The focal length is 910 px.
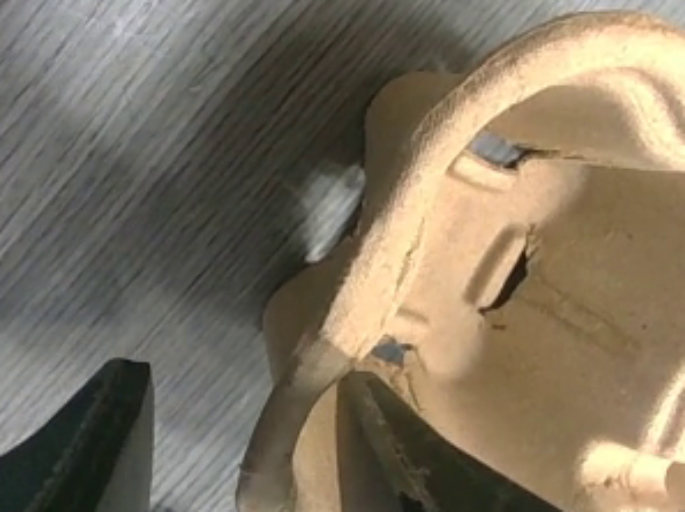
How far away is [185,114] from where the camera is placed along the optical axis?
14.8 cm

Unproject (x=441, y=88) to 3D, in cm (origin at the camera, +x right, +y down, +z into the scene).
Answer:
(1.6, -2.8, 15.2)

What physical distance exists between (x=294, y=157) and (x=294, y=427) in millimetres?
51

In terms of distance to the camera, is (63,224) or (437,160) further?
(63,224)

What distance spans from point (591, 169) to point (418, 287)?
4.3 centimetres

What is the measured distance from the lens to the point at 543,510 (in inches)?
3.50

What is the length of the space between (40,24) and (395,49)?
62mm

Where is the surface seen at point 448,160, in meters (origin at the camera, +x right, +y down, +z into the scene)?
(0.014, -0.013, 0.125)

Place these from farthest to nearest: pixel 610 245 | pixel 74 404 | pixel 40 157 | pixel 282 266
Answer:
pixel 610 245 > pixel 282 266 > pixel 40 157 > pixel 74 404

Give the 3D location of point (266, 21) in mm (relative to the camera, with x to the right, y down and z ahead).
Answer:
(-13, -38, 148)

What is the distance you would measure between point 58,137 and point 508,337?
0.113m

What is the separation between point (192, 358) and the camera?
17.3cm

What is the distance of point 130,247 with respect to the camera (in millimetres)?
155

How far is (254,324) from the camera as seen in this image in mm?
177

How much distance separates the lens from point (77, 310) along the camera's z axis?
156 mm

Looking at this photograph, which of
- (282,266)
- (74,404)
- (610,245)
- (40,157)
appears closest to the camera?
(74,404)

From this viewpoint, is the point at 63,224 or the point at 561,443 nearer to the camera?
the point at 63,224

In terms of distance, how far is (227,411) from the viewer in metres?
0.184

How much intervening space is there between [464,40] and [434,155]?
0.053m

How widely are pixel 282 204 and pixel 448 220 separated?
3.8cm

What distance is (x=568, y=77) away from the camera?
0.125m

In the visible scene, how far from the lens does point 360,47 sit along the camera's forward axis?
6.23 inches

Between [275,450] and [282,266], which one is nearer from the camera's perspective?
[275,450]
